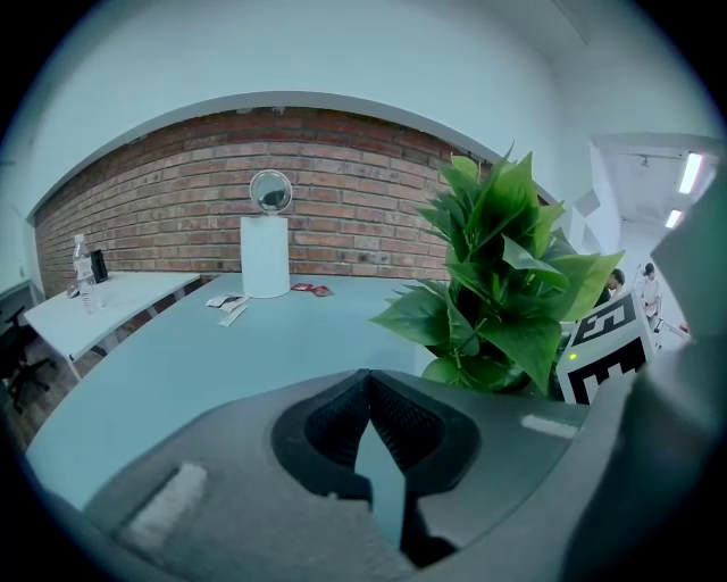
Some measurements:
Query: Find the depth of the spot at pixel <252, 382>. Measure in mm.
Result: Approximately 188 millimeters
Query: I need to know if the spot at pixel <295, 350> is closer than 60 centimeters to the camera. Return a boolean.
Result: True
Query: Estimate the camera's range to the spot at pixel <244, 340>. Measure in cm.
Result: Approximately 26.1 centimeters
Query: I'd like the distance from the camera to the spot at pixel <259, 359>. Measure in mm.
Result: Approximately 228 millimeters
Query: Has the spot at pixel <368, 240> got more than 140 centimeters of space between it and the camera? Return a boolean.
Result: False
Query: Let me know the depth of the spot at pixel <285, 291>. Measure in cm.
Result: Approximately 46.9 centimeters
